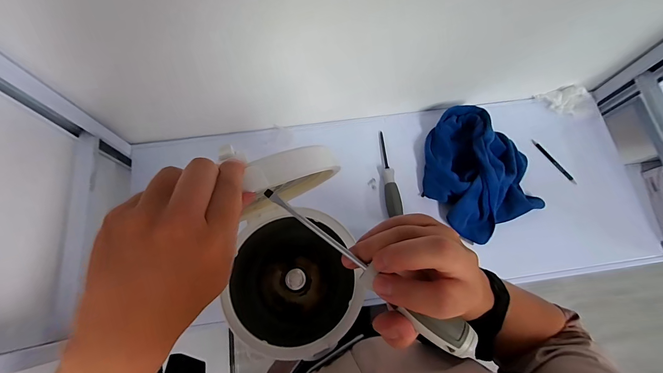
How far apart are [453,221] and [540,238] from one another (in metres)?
0.465

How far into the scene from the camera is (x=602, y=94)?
73.8 cm

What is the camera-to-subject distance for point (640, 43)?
0.633 metres

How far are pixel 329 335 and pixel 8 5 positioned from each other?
0.596m

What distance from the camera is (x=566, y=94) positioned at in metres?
0.725

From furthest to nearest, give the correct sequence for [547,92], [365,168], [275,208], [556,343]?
[547,92]
[365,168]
[275,208]
[556,343]

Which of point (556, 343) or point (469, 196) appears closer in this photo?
point (556, 343)

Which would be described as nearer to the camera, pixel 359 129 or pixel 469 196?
pixel 469 196

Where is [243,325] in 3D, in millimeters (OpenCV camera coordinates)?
(-120, 191, 414)

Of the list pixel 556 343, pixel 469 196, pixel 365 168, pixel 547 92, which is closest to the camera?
pixel 556 343

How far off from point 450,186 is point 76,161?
2.341 feet

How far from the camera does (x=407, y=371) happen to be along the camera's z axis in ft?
0.981

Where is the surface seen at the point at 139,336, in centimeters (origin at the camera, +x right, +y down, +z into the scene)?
(-11.8, 9.2, 18.6)

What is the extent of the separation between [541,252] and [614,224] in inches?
9.50

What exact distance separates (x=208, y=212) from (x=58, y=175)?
1.641ft

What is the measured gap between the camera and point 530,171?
80.3 centimetres

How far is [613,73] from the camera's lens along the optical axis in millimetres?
698

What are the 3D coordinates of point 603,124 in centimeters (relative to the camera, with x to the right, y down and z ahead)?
(64.9, -14.7, 72.4)

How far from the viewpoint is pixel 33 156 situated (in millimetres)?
474

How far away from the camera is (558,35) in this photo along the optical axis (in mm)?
678

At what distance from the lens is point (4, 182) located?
0.432 metres

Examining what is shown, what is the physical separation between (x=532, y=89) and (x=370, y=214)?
1.724 feet

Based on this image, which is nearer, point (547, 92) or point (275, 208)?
point (275, 208)
